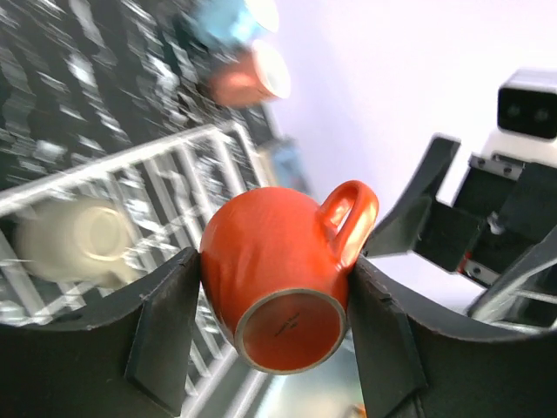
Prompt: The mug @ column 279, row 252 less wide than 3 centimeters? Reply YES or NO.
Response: NO.

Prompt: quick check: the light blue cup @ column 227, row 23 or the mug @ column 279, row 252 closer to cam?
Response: The mug.

